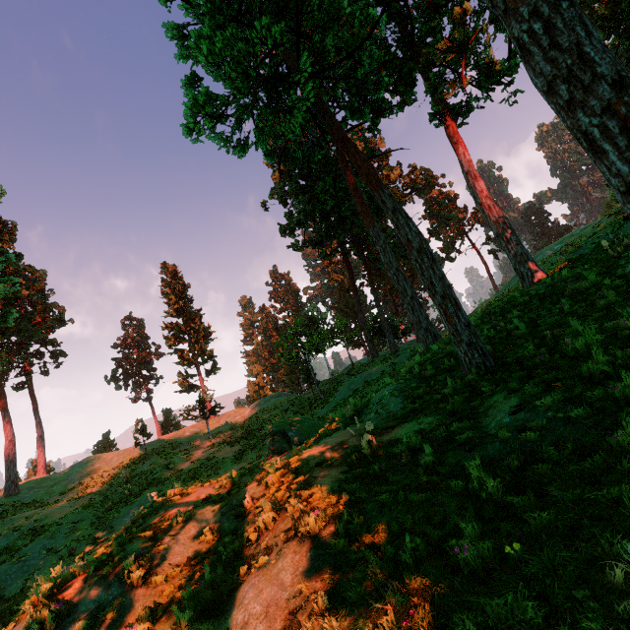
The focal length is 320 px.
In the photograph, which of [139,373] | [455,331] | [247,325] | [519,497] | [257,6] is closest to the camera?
[519,497]

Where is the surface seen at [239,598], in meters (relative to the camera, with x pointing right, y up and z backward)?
(-1.18, -4.43, -4.93)

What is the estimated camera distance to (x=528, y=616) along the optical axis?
2525 mm

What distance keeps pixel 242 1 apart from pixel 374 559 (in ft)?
67.5

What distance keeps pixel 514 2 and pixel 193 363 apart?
46136 millimetres

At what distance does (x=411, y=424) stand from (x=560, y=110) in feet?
24.0

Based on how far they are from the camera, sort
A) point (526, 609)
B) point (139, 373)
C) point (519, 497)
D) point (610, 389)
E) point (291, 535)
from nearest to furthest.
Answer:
1. point (526, 609)
2. point (519, 497)
3. point (610, 389)
4. point (291, 535)
5. point (139, 373)

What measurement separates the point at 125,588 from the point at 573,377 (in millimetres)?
9582

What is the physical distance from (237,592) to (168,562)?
9.93ft

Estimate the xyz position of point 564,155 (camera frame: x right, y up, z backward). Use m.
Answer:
(61.94, 39.70, -78.19)

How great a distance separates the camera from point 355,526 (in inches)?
196

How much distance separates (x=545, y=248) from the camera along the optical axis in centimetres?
3391

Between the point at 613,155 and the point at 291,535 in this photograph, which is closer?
the point at 291,535

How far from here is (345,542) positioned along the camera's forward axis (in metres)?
4.75

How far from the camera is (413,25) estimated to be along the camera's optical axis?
20.2 metres

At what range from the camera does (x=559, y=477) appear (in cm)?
374

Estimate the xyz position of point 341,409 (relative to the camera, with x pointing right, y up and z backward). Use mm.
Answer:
(1482, -5339, -17891)

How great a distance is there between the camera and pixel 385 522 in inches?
197

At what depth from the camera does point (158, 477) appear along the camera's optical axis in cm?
2125

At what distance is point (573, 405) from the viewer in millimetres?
4480

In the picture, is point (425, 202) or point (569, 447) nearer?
point (569, 447)

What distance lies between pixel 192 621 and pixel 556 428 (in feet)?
21.0

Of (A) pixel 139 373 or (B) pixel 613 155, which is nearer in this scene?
(B) pixel 613 155
